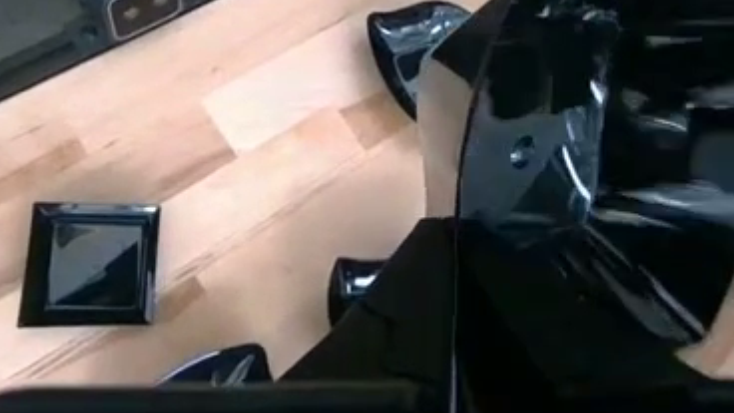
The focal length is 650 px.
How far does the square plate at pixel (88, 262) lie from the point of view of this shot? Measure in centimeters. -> 33.4 centimeters.
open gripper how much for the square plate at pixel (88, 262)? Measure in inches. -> 2.5 inches.
